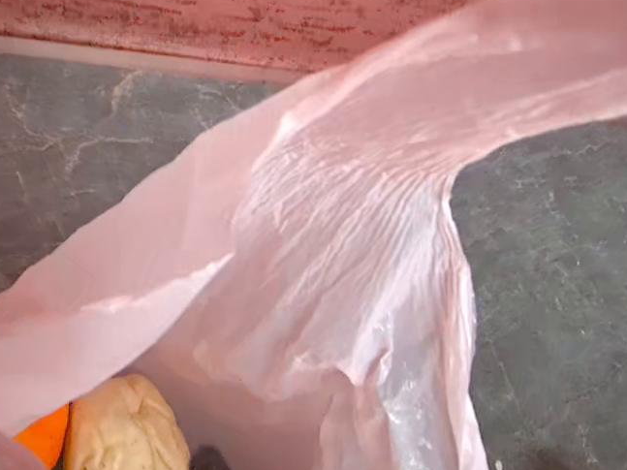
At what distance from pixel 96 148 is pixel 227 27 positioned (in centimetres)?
15.8

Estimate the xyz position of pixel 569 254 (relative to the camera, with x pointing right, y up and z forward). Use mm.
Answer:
(196, -7, 655)

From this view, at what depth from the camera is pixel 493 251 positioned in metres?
0.609

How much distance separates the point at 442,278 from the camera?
20.9 centimetres

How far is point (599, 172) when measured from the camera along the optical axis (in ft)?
2.412

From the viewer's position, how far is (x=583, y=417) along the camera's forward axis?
57.6cm

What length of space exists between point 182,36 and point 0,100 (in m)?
0.168

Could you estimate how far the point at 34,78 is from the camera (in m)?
0.441

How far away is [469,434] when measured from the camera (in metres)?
0.229

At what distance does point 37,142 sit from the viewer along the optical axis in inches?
16.58

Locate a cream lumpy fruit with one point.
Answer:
(128, 453)

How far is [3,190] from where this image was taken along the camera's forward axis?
1.296 feet

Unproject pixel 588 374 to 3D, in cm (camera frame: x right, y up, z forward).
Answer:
(18.5, -8.8, 60.0)
